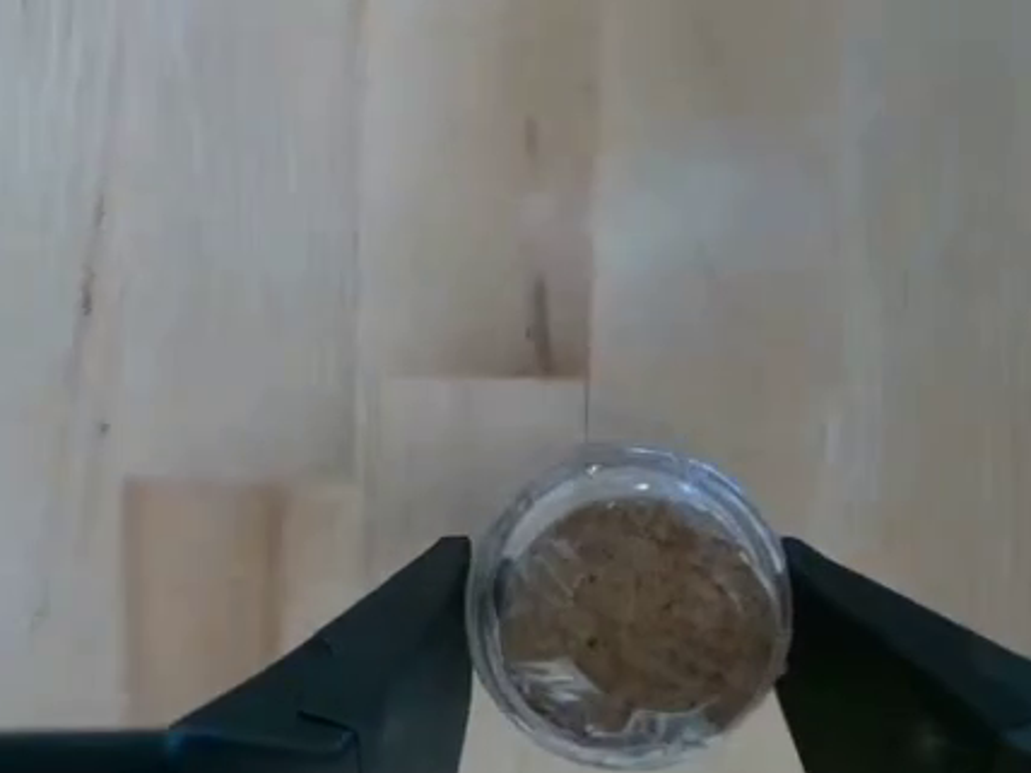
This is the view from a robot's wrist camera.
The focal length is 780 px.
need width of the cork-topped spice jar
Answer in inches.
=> 1.4 in.
